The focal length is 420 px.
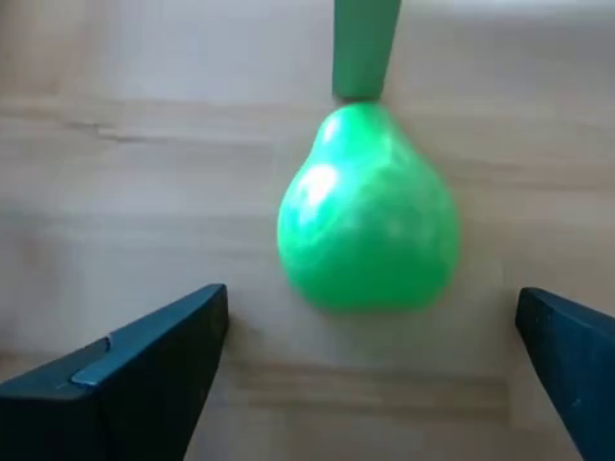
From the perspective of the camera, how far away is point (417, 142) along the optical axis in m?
0.121

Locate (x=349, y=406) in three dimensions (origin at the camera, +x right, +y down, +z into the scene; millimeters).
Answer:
(10, 43, 100)

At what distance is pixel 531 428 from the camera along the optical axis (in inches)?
3.77

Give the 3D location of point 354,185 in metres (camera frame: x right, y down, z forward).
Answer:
(0.011, -0.010, 0.094)

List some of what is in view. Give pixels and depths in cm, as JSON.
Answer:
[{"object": "pear", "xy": [368, 227], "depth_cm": 9.1}]

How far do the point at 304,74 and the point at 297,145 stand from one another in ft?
0.080

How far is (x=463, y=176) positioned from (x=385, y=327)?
49 mm

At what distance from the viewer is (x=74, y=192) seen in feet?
0.400

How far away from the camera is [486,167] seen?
0.386 ft

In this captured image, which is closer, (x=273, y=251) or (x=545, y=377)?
(x=545, y=377)

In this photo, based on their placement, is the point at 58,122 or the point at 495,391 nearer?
the point at 495,391

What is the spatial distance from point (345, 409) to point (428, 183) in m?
0.058

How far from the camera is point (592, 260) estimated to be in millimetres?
107

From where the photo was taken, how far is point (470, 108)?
0.124m

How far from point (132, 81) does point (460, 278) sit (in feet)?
0.377

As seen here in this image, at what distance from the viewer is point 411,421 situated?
98 millimetres

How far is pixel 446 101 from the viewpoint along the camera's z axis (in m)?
0.125

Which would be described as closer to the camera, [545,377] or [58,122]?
[545,377]
